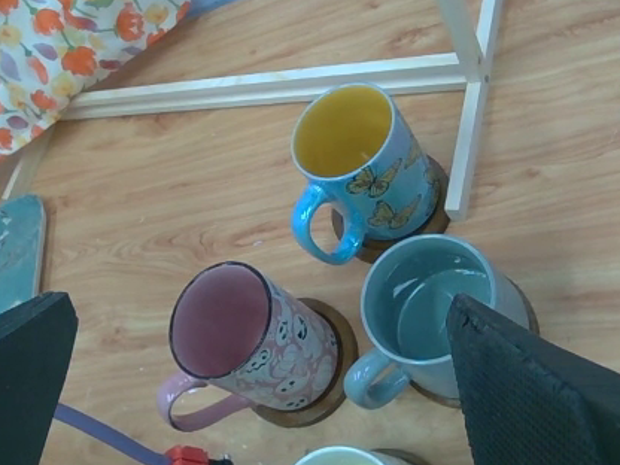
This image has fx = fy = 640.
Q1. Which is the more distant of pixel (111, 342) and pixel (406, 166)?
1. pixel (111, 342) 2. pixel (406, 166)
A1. 1

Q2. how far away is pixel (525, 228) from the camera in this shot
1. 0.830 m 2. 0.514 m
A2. 2

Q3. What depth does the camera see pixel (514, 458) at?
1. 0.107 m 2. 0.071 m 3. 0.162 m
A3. 1

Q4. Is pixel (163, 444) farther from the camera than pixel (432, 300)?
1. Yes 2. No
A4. 1

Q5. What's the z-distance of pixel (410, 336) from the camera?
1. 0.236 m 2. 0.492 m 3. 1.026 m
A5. 2

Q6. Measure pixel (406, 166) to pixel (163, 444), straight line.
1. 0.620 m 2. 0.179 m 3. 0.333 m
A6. 3

